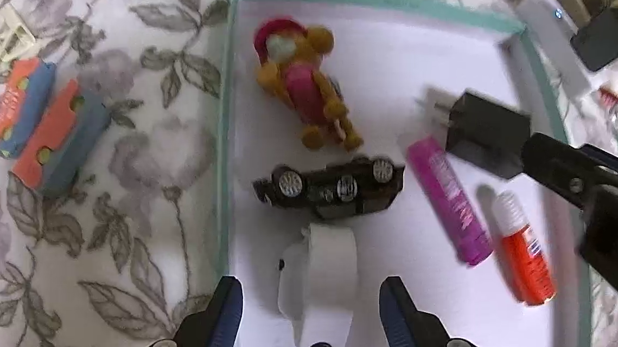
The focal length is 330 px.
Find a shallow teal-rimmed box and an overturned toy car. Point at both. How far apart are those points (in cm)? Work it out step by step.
Shallow teal-rimmed box: pixel (226, 164), depth ≈ 16.1 cm
Overturned toy car: pixel (332, 185), depth ≈ 15.0 cm
Gap in the image plane ≈ 5.2 cm
Depth gap = 16.1 − 15.0 = 1.1 cm
Total distance = √(gap in the image plane² + depth gap²) = √(5.2² + 1.1²) = 5.3 cm
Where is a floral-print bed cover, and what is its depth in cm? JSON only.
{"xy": [104, 109], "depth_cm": 16.8}
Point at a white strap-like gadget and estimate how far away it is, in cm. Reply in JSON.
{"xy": [318, 288], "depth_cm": 12.4}
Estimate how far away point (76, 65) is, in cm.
18.2
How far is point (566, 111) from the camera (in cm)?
22.9
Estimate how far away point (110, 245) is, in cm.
16.1
